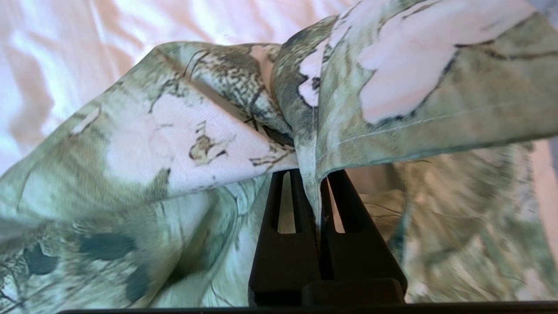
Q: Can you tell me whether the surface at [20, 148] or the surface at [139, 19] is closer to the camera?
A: surface at [20, 148]
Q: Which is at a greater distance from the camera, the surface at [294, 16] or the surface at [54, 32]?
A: surface at [294, 16]
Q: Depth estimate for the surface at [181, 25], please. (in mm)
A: 251
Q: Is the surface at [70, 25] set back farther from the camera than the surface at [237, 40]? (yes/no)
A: No
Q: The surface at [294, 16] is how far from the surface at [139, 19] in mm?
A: 146
